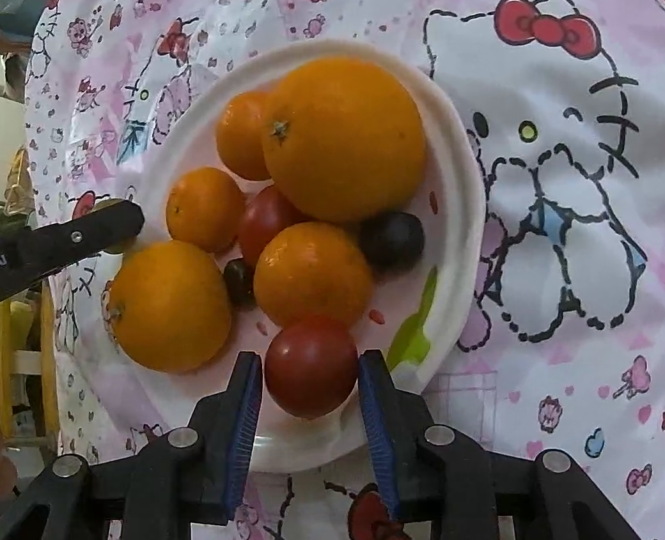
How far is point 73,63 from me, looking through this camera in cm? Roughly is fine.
around 34 centimeters
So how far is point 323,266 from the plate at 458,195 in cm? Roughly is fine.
around 5 centimeters
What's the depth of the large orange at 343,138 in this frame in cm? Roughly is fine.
around 12 centimeters
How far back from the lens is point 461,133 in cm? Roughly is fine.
around 12 centimeters
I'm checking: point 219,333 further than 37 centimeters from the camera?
no
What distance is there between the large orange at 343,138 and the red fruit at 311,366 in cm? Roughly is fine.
around 7 centimeters
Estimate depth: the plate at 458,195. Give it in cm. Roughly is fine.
around 12 centimeters
